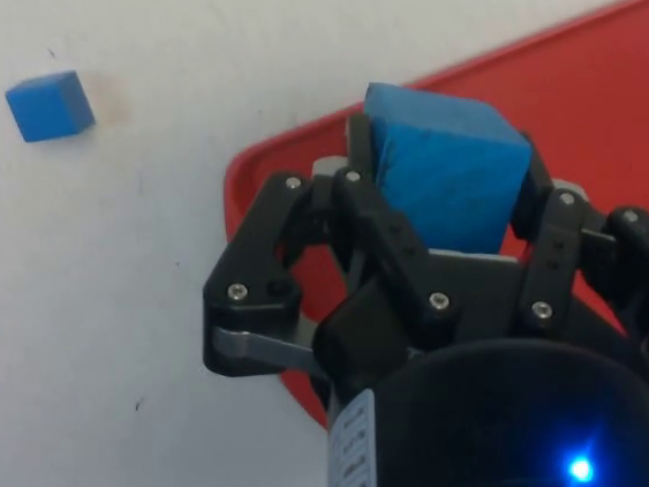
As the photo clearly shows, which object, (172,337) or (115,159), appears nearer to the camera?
(115,159)

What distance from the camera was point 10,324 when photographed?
1.547ft

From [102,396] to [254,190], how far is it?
19.8cm

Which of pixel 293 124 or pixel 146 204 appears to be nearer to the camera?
pixel 293 124

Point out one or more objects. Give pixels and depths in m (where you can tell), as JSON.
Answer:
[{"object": "small blue block", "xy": [52, 104], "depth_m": 0.370}, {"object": "red tray", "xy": [613, 87], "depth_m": 0.383}, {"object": "large blue block", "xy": [446, 171]}]

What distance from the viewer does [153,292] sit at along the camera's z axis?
456 millimetres

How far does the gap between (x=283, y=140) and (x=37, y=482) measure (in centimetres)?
34.4

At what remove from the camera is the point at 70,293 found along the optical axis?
458 millimetres

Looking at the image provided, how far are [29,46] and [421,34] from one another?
210 mm

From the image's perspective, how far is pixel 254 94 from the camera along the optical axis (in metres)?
0.392

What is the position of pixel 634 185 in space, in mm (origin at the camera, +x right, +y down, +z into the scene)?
(181, -34, 409)

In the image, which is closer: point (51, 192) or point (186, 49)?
point (186, 49)

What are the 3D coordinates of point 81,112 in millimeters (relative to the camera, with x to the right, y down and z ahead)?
(-132, -71, 386)

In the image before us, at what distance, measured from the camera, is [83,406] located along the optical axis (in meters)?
0.504

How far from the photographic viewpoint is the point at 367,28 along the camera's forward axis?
1.227 feet

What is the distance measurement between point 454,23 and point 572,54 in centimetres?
6.6

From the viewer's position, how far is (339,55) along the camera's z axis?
38.1 centimetres

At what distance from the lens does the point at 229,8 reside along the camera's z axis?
1.219ft
